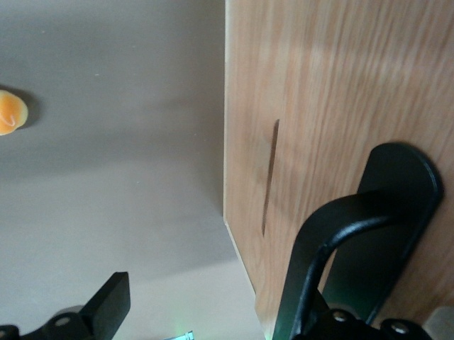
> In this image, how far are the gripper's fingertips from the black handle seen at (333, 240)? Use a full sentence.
The distance separating the black handle seen at (333, 240) from the fingertips is 0.085 m.
